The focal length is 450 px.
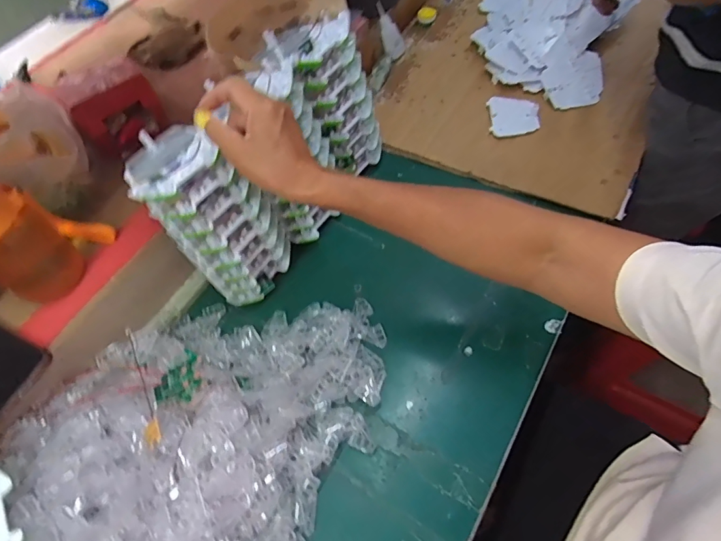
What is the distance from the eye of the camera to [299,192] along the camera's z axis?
378 millimetres

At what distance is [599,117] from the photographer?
65.3cm

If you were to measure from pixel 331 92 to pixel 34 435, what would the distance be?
0.476 metres

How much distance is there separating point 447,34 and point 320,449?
73.2 cm

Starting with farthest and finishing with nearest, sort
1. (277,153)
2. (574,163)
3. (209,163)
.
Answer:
(574,163), (209,163), (277,153)

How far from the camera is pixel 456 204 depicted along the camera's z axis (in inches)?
14.97

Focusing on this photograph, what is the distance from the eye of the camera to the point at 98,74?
56.9cm

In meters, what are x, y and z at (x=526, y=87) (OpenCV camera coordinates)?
(0.258, -0.285, 0.695)

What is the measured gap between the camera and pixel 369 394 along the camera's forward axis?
1.544 feet

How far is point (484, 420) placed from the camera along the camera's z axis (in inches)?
18.23

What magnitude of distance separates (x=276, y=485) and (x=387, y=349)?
179 millimetres

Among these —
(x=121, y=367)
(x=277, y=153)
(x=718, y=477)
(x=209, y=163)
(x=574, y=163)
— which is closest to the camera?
(x=718, y=477)

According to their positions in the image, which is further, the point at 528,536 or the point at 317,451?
the point at 528,536

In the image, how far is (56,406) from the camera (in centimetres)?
44.6

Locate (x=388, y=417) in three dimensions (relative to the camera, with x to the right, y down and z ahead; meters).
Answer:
(0.029, 0.154, 0.468)

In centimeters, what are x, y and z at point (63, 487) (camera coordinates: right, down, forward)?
(-25.6, 18.7, 38.5)

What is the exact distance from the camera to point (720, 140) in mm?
545

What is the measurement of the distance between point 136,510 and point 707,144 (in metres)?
0.744

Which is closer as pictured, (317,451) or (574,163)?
(317,451)

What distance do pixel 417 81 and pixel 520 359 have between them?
18.84 inches

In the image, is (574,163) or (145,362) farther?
(574,163)

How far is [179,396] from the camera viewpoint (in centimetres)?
44.8

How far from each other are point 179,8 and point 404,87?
41.4cm
